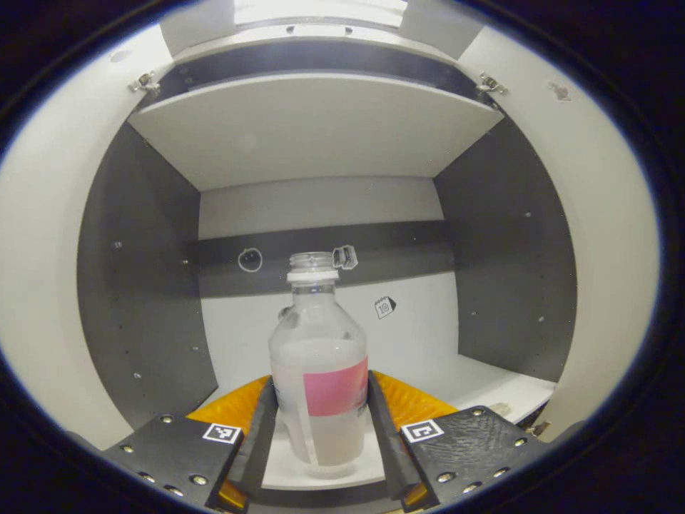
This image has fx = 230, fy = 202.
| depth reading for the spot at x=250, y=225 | 0.377 m |
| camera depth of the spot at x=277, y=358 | 0.109 m |
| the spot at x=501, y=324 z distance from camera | 0.304 m |
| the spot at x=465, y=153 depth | 0.343 m |
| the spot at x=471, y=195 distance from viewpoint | 0.361 m |
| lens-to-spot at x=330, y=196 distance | 0.414 m |
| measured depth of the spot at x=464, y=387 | 0.286 m |
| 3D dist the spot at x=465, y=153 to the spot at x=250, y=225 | 0.430 m |
